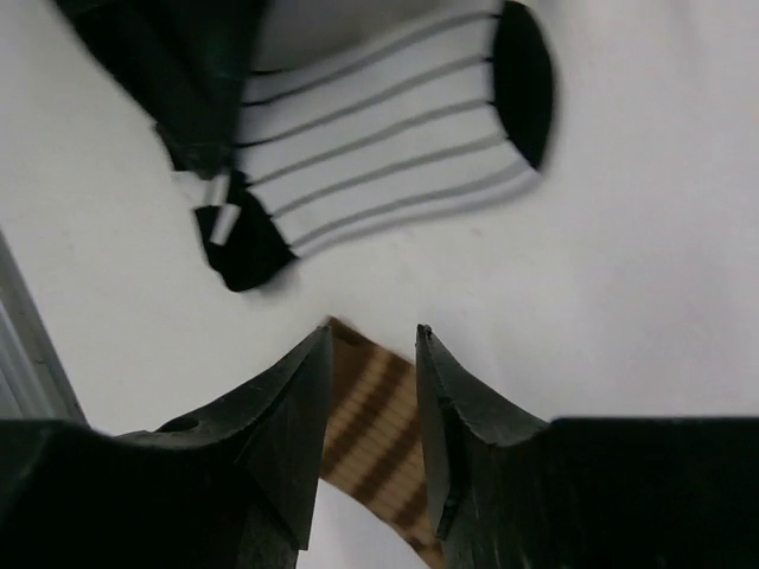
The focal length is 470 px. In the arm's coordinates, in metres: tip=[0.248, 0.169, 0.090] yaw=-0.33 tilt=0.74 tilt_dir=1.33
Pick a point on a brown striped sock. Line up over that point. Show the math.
Brown striped sock: pixel (372, 443)
Where the gripper would land: (394, 296)
Error right in the image: about -0.010 m
Error up in the image: about -0.074 m
Image right, in the arm's axes = (cos(yaw), sin(yaw)) = (cos(-0.33), sin(-0.33)) = (0.946, -0.324)
Image up, in the arm's axes = (-sin(yaw), cos(yaw)) = (0.324, 0.946)
Move = error right * image right + error up * image up = -0.010 * (0.946, -0.324) + (-0.074) * (0.324, 0.946) = (-0.033, -0.067) m
Goal = tip + move = (0.248, 0.169) + (-0.033, -0.067) = (0.215, 0.102) m
Length of the move = sqrt((-0.033)^2 + (-0.067)^2) = 0.075 m
Lined up before the move (within 0.02 m)? 0.075 >= 0.02, so no
